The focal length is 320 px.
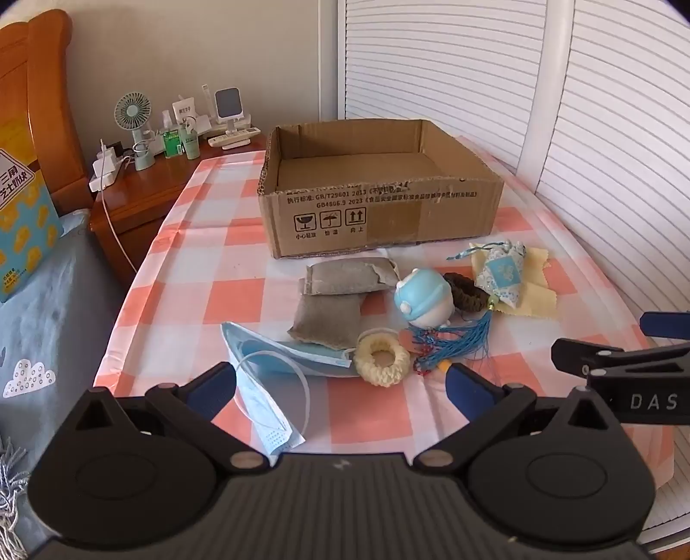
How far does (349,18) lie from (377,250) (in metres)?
0.92

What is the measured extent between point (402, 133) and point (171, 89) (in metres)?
0.76

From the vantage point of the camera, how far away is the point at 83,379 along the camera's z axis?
36.5cm

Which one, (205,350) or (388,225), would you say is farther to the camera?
(388,225)

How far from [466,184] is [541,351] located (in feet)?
0.58

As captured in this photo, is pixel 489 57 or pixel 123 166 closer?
pixel 489 57

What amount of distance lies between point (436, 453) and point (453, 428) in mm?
163

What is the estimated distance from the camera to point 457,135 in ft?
2.11

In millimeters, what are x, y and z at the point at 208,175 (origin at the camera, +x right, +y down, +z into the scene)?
(-223, -189, 482)

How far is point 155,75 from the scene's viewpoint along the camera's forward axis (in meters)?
0.68

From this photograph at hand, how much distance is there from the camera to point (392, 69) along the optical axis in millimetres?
724

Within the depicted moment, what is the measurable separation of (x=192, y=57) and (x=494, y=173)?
931 millimetres

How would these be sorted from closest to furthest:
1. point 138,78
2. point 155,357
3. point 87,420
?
1. point 87,420
2. point 155,357
3. point 138,78

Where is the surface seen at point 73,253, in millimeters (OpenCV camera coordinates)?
(-552, -74, 489)

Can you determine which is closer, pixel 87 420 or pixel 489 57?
pixel 87 420

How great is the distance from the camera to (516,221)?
382 millimetres

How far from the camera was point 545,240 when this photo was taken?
351 millimetres

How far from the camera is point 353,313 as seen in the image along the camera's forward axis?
0.26 meters

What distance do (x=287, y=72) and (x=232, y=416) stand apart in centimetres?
107.3

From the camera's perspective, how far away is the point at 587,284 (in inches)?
11.64

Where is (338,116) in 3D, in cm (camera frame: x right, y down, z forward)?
(-1.2, -63.4, 106.5)

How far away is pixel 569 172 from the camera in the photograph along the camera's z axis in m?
0.41

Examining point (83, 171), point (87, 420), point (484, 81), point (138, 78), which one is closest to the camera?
point (87, 420)
